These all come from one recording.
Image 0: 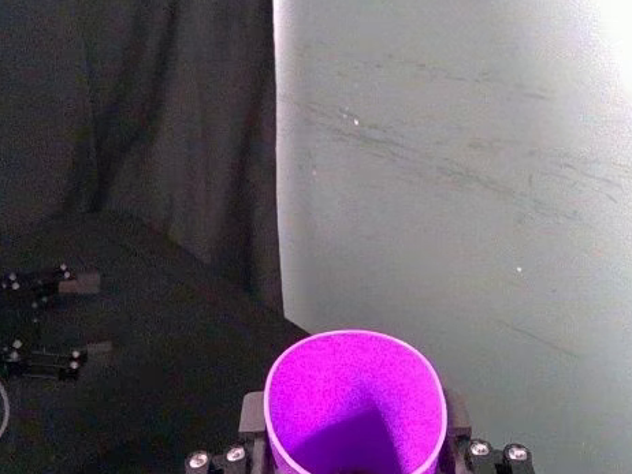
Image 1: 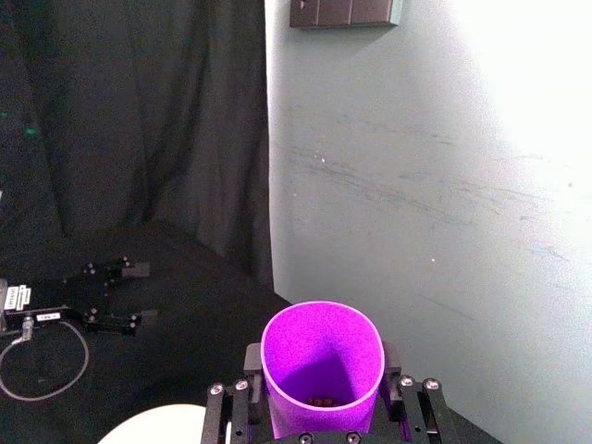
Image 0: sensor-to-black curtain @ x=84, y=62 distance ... 80.8 cm
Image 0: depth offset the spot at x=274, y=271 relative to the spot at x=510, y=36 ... 31.7 cm
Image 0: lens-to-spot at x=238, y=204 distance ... 97.6 cm
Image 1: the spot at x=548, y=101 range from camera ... 54.7 cm
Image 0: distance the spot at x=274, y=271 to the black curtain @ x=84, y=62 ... 46.7 cm
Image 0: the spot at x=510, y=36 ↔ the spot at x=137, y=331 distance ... 58.1 cm
